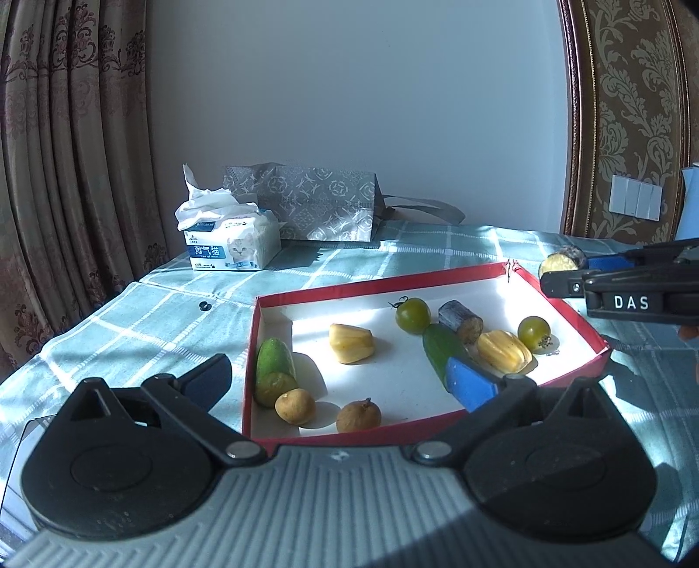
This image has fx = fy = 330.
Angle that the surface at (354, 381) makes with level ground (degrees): 1
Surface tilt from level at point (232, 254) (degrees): 82
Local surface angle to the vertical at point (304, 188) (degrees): 7
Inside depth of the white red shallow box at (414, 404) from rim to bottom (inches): 1.1
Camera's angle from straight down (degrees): 62
